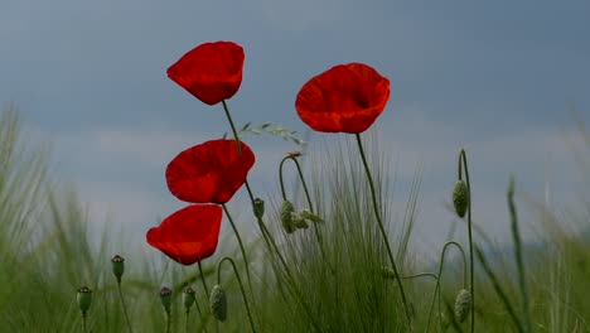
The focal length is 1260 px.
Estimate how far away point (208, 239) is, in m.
0.91
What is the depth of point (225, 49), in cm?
89.7
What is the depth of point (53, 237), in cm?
111.4
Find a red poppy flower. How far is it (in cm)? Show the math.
Position in the image: (343, 99)
Endpoints: (298, 111), (388, 86)
Apparent span = sqrt((388 - 298)^2 + (111 - 86)^2) = 93 px
Real span ≈ 6.3 cm
Depth = focal length * real span / apparent span = 1260 * 6.3 / 93 = 85.4 cm
